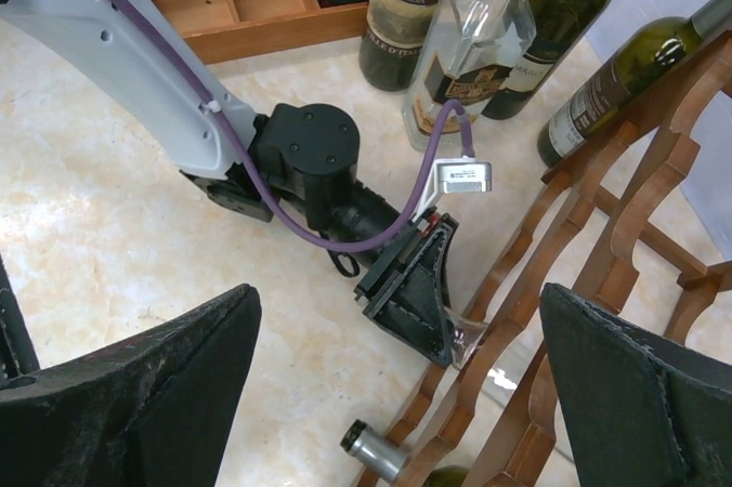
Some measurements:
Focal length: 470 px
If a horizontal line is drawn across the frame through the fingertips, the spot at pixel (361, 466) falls below it.
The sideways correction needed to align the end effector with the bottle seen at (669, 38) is 21 centimetres right.
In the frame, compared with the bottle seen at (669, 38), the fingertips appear lower.
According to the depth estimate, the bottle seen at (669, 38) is 38 centimetres from the camera.
